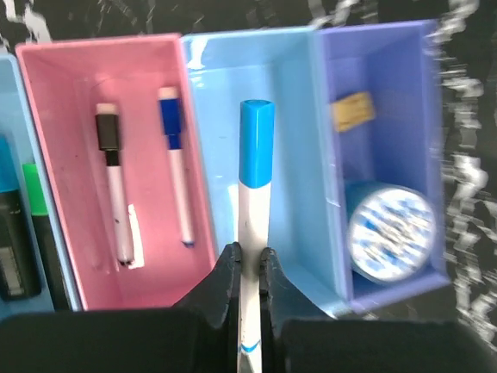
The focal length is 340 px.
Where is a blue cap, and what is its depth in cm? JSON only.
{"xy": [257, 146], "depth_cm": 12.3}
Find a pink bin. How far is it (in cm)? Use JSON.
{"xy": [68, 172], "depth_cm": 18.3}
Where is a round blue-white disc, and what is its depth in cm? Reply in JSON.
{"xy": [392, 235], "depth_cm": 21.1}
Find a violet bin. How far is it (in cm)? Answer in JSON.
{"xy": [386, 70], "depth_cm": 23.8}
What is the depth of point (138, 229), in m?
0.24
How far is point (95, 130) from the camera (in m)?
0.22
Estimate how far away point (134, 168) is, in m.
0.23
